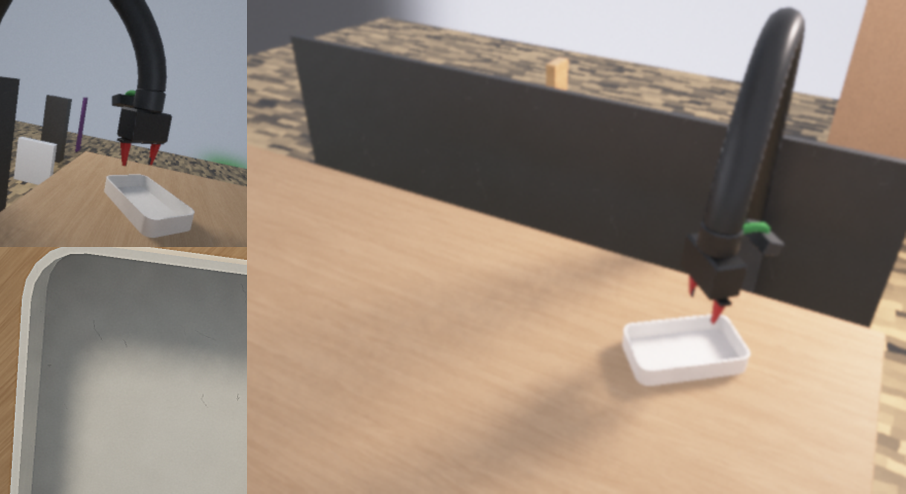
Prompt: How far into the scene is the tray near <170, 423>, counting from the camera?
Options: 202 mm | 291 mm | 417 mm | 600 mm
Response: 202 mm

Prompt: Is the spot at <239, 337> more remote from the camera than the spot at <43, 265>?
Options: No | Yes
Response: Yes

Prompt: I'd like the distance from the camera to the spot at <5, 303>.
Options: 193 mm | 125 mm
Response: 193 mm

Prompt: Tell me the distance from the viewpoint to the spot at <5, 287>.
Options: 191 mm | 114 mm
Response: 191 mm

